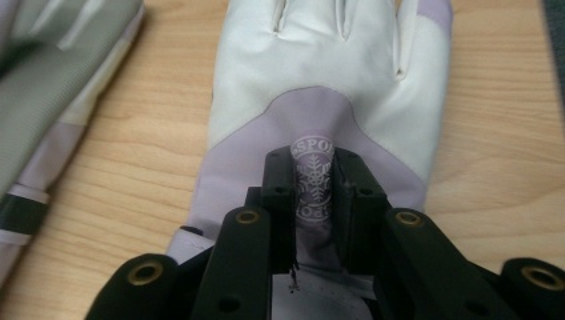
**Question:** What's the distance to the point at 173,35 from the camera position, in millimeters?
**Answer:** Roughly 196 millimeters from the viewpoint.

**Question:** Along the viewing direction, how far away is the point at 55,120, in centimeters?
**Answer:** Looks like 15.1 centimeters.

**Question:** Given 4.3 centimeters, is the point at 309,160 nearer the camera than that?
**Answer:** No.

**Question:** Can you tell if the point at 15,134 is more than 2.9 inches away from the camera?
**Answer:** Yes.

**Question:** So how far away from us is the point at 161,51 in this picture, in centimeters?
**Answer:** I'd estimate 19.1 centimeters.

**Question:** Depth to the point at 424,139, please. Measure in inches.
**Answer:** 4.2 inches, roughly.

